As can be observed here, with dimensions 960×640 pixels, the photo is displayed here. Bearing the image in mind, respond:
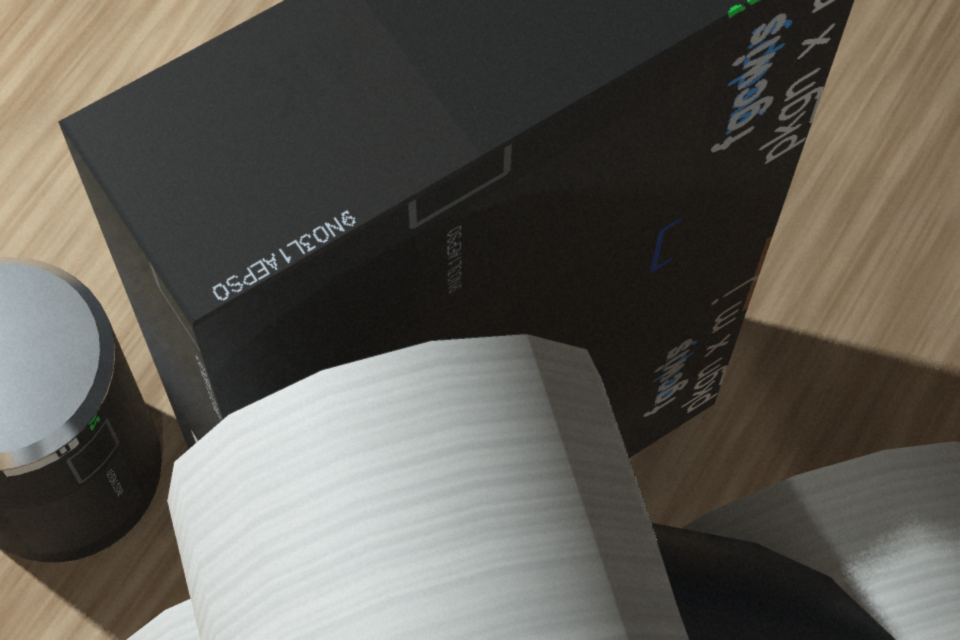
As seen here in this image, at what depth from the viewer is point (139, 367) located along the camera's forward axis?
2.304ft

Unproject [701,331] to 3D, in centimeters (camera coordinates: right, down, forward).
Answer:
(7.3, 0.4, 60.7)

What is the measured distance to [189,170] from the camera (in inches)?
15.59

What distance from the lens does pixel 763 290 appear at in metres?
0.718

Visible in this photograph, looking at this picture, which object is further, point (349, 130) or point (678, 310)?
point (678, 310)

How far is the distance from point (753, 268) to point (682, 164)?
0.119 m

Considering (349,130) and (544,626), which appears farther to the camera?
(349,130)

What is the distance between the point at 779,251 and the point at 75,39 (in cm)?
30.1

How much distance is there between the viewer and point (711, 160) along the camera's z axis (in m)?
0.481

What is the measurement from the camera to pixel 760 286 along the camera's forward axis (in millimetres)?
719

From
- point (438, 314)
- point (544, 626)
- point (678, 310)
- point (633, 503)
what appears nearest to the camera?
point (544, 626)

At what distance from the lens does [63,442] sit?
0.577m

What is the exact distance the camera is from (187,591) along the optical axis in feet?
2.189

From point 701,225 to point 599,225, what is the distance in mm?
57

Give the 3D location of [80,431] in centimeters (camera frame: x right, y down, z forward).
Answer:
(-12.6, 3.5, 57.9)

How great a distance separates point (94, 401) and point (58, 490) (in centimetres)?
4.0

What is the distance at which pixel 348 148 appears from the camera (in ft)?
1.307

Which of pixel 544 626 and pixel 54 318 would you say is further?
pixel 54 318

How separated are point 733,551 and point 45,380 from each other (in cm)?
24.9

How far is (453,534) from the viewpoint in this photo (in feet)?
1.208

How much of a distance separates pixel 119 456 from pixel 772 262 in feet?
0.875

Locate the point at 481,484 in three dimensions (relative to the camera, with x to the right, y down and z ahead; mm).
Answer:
(0, 33, 373)

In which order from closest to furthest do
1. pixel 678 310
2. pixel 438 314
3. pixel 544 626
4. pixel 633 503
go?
pixel 544 626 → pixel 633 503 → pixel 438 314 → pixel 678 310
